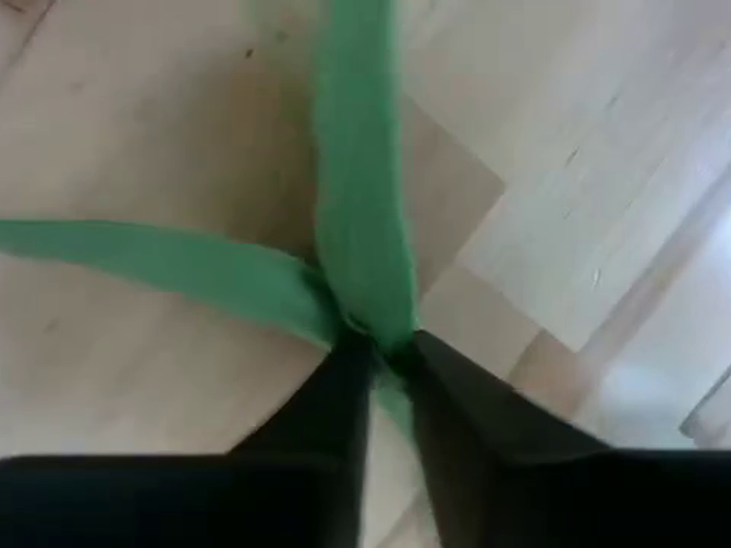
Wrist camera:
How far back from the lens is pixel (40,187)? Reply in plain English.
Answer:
About 8.5 cm.
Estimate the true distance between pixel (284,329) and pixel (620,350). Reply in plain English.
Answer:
Just about 8.3 cm.
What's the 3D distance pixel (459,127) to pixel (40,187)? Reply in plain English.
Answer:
My estimate is 7.9 cm.
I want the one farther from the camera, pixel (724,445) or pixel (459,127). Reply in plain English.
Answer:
That's pixel (724,445).
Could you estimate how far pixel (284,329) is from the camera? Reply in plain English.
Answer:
10.3 cm from the camera.
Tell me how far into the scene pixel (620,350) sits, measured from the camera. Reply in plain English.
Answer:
About 12.4 cm.
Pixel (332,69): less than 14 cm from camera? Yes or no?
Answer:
Yes.
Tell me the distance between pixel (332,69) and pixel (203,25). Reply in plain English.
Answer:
Somewhere around 2.4 cm.
